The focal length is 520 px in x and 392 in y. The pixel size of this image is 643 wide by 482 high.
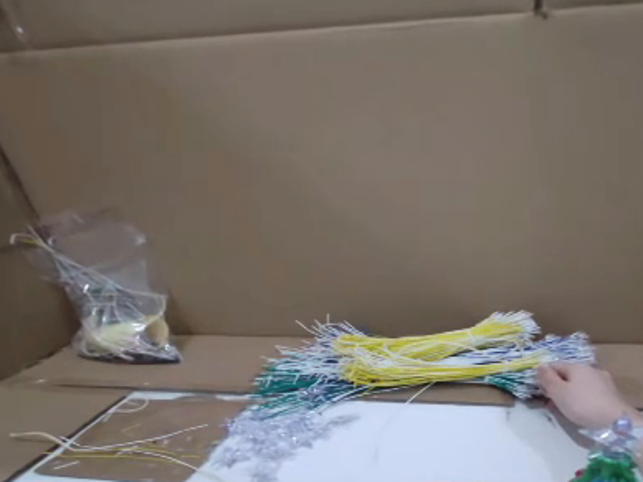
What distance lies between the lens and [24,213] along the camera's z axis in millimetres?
734

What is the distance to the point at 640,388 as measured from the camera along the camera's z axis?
46.9 cm

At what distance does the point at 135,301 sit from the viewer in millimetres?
698

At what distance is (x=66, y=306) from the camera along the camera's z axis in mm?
748

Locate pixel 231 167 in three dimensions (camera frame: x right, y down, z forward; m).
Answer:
(-0.097, -0.101, 0.658)

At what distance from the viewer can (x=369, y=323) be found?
642 millimetres

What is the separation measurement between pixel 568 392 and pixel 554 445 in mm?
70

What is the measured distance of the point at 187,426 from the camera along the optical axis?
1.573 ft

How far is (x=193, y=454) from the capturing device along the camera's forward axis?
43.3 centimetres

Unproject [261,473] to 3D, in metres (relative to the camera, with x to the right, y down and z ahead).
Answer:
(-0.053, 0.254, 0.394)

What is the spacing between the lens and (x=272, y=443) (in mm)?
438

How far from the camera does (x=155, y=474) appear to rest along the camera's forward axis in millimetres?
409

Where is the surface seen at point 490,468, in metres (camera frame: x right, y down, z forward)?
(0.135, 0.241, 0.363)
